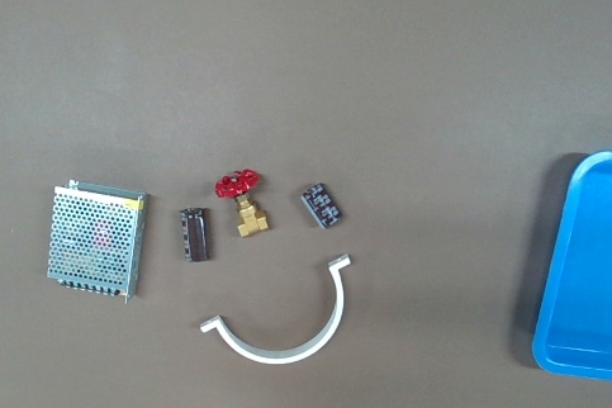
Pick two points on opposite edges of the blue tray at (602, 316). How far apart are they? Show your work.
True span ≈ 26.5 cm
Edges: (598, 152), (598, 378)
Span in the image = 378 - 152 = 226 px
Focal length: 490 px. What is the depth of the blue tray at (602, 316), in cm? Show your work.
Depth = focal length × true span / span in the image = 490 × 26.5 / 226 = 57.5 cm
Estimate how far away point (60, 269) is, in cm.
59.2
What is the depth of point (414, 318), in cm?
61.1
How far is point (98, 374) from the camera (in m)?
0.646
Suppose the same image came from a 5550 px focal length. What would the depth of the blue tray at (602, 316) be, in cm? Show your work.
Depth = focal length × true span / span in the image = 5550 × 26.5 / 226 = 650.8 cm
